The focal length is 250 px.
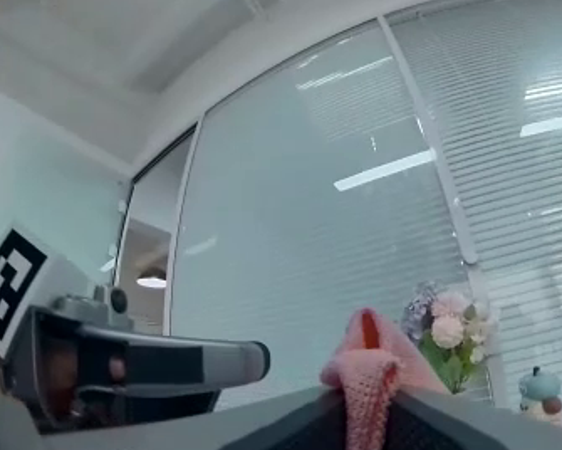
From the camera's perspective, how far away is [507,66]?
520 mm

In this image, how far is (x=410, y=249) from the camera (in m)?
0.530

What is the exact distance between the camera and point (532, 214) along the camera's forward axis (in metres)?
0.367

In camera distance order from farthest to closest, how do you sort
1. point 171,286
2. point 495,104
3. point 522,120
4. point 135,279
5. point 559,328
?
point 135,279, point 171,286, point 495,104, point 522,120, point 559,328

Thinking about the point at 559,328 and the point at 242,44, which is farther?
the point at 242,44

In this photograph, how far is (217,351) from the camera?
5.01 inches

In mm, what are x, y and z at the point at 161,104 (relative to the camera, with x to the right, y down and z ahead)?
(-1144, -1106, 2347)

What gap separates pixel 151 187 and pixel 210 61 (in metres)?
1.094

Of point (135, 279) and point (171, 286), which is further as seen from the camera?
point (135, 279)

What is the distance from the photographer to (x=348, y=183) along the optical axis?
0.712 meters

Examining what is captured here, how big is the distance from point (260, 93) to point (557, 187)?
1.271 meters

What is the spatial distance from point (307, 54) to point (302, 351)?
1292 millimetres

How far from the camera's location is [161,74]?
250.3cm

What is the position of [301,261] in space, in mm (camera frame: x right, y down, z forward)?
(54, 101, 716)

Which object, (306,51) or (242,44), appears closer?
(306,51)

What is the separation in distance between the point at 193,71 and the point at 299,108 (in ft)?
5.630

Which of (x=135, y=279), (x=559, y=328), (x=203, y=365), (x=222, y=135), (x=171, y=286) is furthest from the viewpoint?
(x=135, y=279)

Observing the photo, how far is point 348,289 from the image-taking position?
1.952 feet

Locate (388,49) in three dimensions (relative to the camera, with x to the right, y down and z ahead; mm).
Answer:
(368, -711, 853)

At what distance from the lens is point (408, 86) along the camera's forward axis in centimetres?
70.8

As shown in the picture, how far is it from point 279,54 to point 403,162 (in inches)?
43.00

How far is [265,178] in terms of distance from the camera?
3.106ft

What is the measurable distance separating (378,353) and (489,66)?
0.939m
